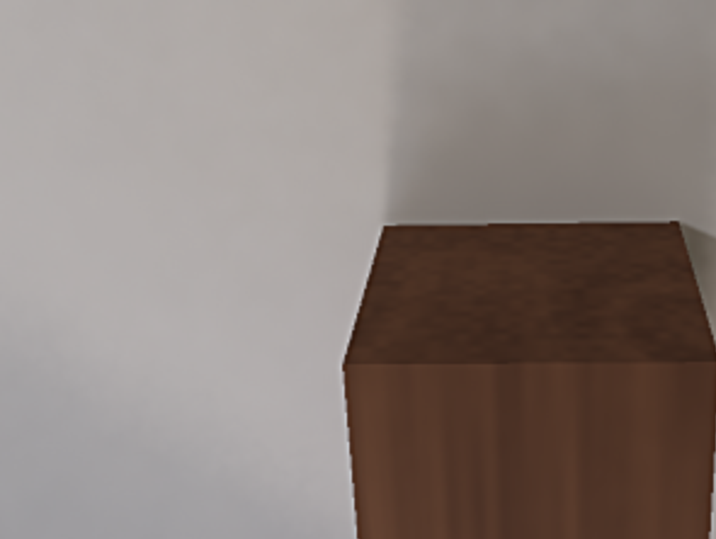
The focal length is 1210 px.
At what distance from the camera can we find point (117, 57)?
0.195m

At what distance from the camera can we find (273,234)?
0.204 metres

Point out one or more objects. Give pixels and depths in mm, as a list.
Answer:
- cube [532,443]: 158 mm

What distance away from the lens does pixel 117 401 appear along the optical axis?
0.222 meters

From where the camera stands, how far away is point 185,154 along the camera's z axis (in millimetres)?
201
